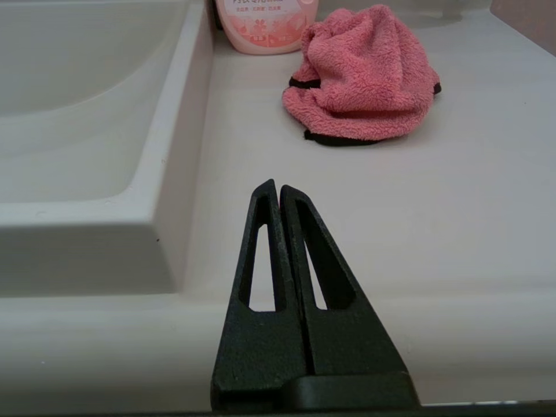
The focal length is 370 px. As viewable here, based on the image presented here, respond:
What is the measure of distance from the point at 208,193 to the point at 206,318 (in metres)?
0.101

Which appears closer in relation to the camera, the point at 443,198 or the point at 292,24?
the point at 443,198

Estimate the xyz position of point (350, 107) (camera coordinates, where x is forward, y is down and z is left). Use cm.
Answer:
(29.3, -7.8, -5.5)

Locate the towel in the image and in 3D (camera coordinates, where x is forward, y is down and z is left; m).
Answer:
[363, 81], at (0.286, -0.096, -0.064)

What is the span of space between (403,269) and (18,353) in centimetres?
21.4

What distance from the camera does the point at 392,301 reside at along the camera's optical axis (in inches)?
8.05

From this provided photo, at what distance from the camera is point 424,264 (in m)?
0.228

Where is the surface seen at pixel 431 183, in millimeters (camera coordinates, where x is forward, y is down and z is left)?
(276, -18, -110)

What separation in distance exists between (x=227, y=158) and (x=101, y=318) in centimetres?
15.1

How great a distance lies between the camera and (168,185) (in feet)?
0.683

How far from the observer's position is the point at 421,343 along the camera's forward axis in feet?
0.647

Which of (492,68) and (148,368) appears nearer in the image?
(148,368)

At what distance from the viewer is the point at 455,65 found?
0.398 meters

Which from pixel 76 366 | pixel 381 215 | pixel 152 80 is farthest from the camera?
pixel 152 80

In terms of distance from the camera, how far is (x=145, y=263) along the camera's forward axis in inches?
7.52

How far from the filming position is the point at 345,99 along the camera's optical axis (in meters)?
0.290

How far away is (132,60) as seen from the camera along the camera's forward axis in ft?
1.240

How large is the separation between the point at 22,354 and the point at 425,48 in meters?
0.458
